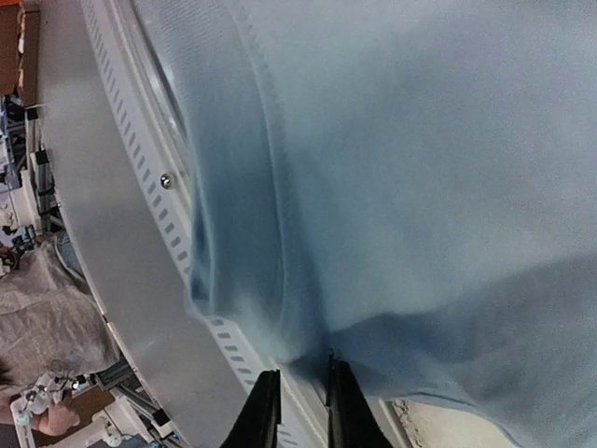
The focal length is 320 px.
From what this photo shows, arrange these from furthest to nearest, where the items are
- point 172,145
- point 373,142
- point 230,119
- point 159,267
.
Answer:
point 159,267
point 172,145
point 230,119
point 373,142

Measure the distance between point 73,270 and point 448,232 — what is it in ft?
2.581

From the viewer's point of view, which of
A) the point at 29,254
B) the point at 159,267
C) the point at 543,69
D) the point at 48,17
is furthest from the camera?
the point at 29,254

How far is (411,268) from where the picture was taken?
0.106m

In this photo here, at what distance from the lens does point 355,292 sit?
0.122 m

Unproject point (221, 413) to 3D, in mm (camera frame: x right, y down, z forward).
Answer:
(-72, 199, 289)

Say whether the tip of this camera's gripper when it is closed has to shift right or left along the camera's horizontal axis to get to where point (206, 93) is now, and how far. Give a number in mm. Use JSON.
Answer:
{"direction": "left", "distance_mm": 40}

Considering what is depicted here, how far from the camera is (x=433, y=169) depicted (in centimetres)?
9.4

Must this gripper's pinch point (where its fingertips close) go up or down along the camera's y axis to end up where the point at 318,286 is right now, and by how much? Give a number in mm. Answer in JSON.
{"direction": "up", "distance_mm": 25}

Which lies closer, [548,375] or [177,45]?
[548,375]

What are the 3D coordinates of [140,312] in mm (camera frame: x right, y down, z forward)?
(-175, 105, 337)

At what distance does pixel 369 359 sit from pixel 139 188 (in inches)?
7.98

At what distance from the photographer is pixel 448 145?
3.50 inches

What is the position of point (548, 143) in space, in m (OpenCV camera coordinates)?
(0.073, -0.022, 0.069)

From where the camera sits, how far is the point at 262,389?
83 mm

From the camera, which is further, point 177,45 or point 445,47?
point 177,45

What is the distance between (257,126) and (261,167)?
1.7 centimetres

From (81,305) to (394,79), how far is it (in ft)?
2.540

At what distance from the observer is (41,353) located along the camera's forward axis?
0.530m

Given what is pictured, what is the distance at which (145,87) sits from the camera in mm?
185

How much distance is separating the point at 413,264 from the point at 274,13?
0.350 feet

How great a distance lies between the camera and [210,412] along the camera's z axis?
0.312m

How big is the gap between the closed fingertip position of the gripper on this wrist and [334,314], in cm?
4.2

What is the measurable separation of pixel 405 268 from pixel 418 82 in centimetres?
6.2

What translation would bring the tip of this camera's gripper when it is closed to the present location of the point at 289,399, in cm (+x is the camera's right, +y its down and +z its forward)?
(-0.2, 6.6, 9.8)

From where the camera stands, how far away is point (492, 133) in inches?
3.13

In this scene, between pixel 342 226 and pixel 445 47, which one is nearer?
pixel 445 47
